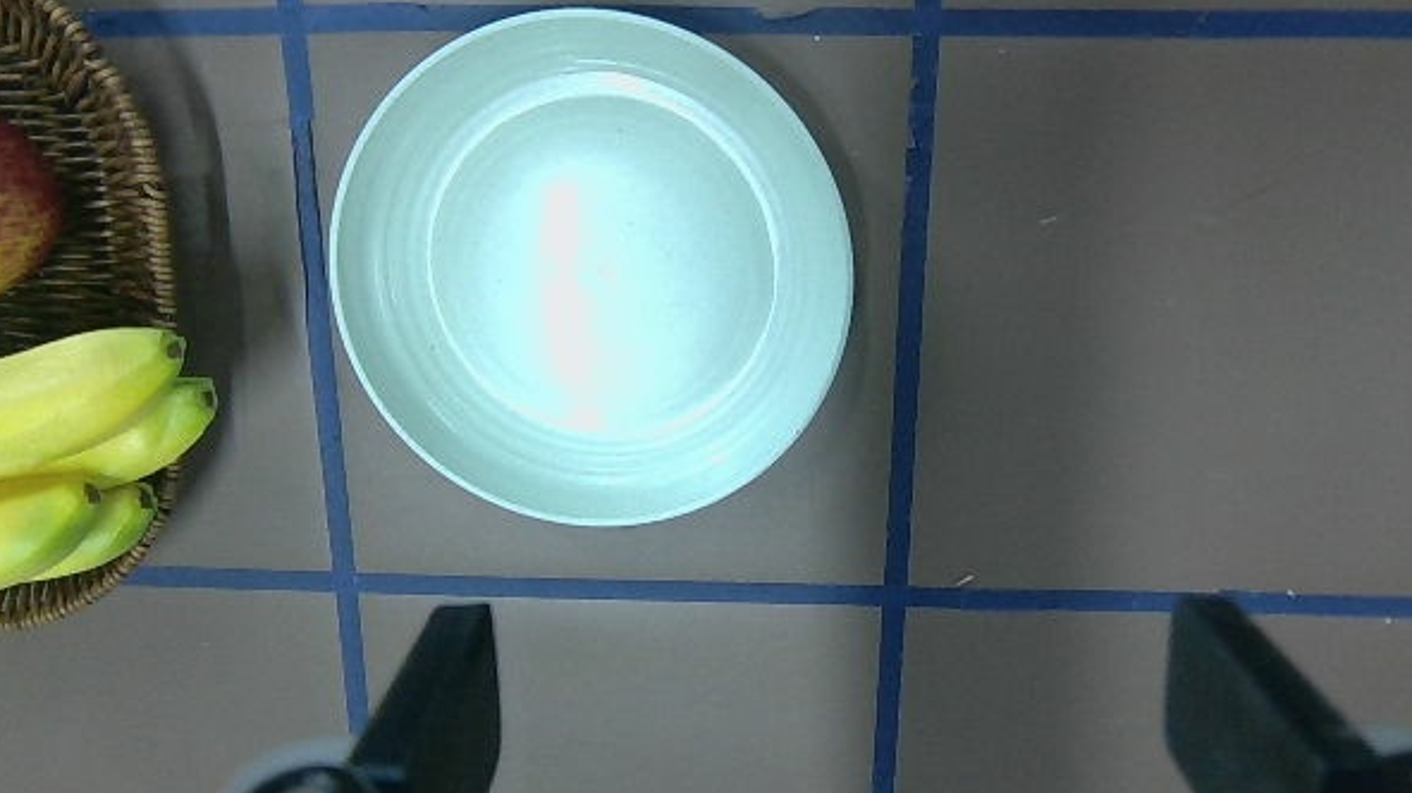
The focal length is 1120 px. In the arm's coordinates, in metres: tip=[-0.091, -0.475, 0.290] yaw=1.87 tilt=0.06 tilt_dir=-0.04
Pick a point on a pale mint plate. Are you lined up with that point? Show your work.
Pale mint plate: pixel (591, 254)
Going straight down, the gripper lands at: (810, 267)
Gap right in the picture ≈ -0.085 m
Gap up in the picture ≈ 0.004 m
Picture right, in the arm's axes = (cos(yaw), sin(yaw)) = (cos(1.87), sin(1.87)) = (-0.295, 0.956)
Picture up, in the arm's axes = (-sin(yaw), cos(yaw)) = (-0.956, -0.295)
Move = gap right × picture right + gap up × picture up = -0.085 × (-0.295, 0.956) + 0.004 × (-0.956, -0.295) = (0.021, -0.082) m
Target = tip + move = (-0.091, -0.475) + (0.021, -0.082) = (-0.070, -0.557) m
Distance to move = √(0.021² + (-0.082)²) = 0.085 m
Lined up (within 0.02 m)? 0.085 ≥ 0.02, so no
